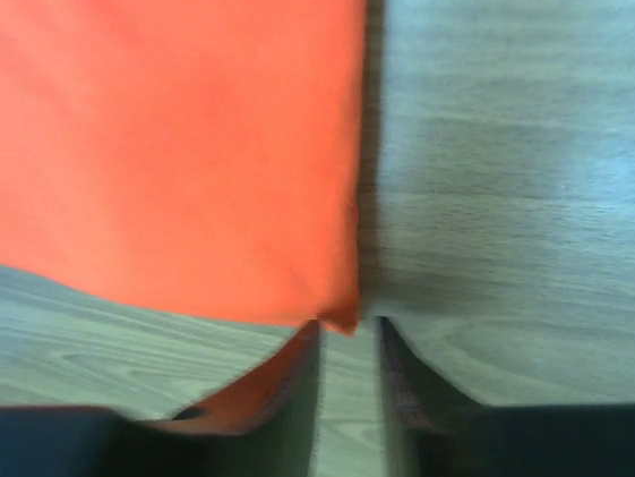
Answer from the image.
The straight-line distance between the gripper tips and the shirt at (x=181, y=143) is 0.08 m.
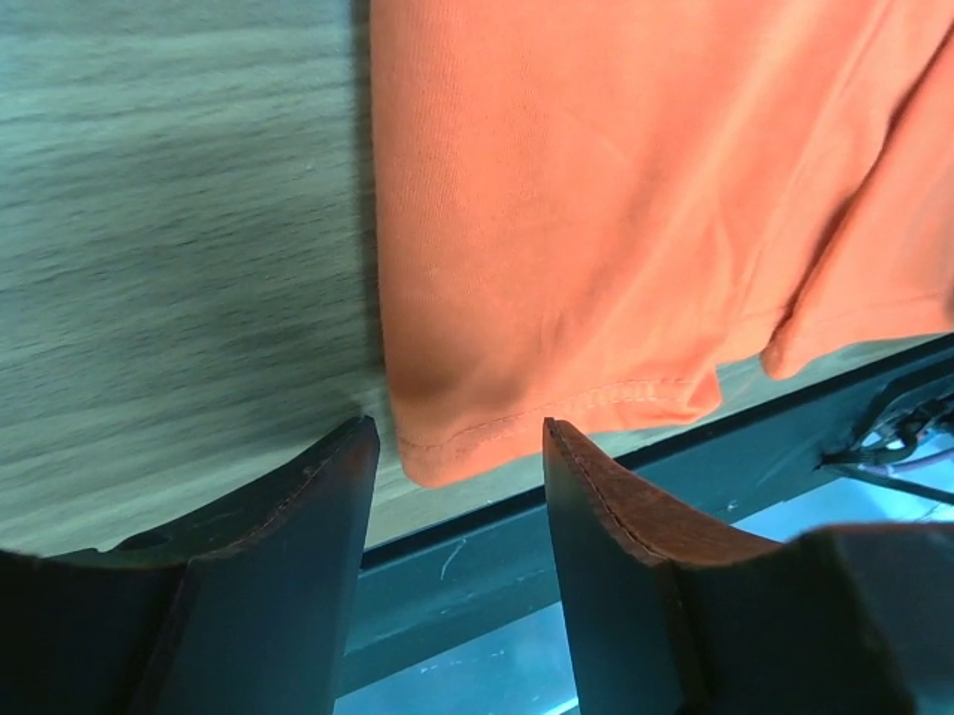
The straight-line distance between the gripper tips and the dark frame rail at (x=492, y=557) is 0.12 m.
